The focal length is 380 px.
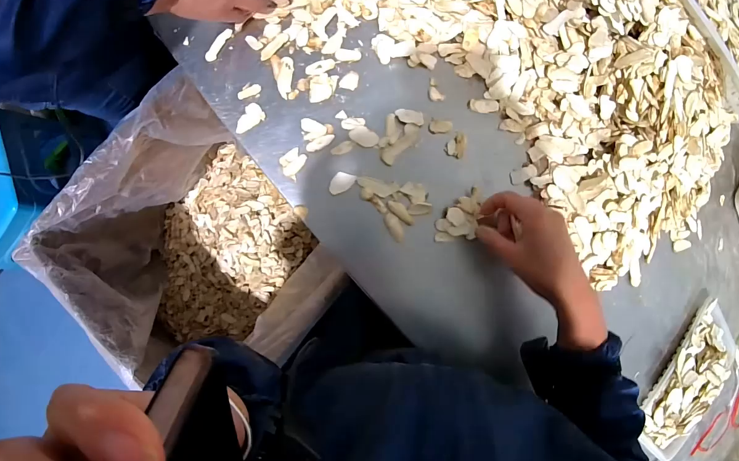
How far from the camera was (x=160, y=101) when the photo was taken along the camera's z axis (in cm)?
52.4

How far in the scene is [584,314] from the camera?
0.30m

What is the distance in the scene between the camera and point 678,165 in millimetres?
363

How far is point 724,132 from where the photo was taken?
0.34 m

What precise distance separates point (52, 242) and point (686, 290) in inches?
44.91

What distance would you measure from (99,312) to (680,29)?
33.66 inches

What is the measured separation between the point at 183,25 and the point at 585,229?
563mm

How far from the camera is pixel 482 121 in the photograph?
1.393ft

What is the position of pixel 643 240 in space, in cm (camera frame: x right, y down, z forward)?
(39.5, 1.8, 44.1)

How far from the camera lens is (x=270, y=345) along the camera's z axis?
51.1 centimetres

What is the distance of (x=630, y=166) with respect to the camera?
1.161 ft

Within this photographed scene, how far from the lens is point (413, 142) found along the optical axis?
41.4 cm

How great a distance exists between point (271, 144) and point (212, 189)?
479 mm

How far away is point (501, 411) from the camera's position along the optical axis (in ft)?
0.80

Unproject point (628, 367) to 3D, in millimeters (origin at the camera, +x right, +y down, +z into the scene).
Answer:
(393, 213, 448)

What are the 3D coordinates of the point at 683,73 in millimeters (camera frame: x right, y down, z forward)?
(353, -174, 284)
